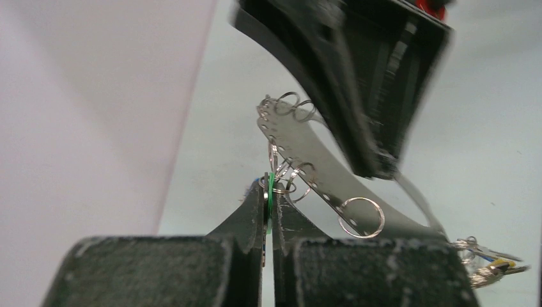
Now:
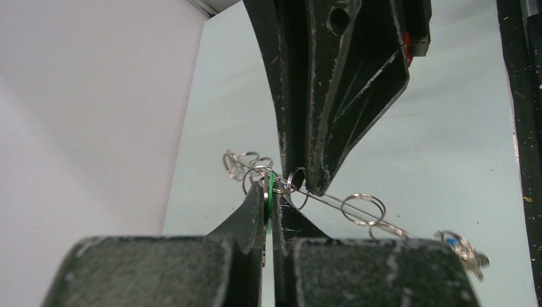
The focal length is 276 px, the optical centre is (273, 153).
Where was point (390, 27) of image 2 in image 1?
moved
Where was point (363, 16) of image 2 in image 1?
moved
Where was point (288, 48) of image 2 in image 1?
moved
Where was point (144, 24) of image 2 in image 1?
out of view
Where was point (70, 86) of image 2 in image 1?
[83, 25]
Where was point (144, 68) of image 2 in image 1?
[160, 12]
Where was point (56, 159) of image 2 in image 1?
[69, 100]
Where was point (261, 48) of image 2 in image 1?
moved
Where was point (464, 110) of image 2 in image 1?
[501, 87]
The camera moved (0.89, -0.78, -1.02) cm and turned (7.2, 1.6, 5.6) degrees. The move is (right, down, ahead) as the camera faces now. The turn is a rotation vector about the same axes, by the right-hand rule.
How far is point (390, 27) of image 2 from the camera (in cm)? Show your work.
Match in image 1: it moved, so can't triangulate
Estimated depth ≈ 12.2 cm
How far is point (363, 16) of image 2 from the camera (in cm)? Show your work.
Match in image 1: it moved, so can't triangulate
Estimated depth ≈ 12.2 cm
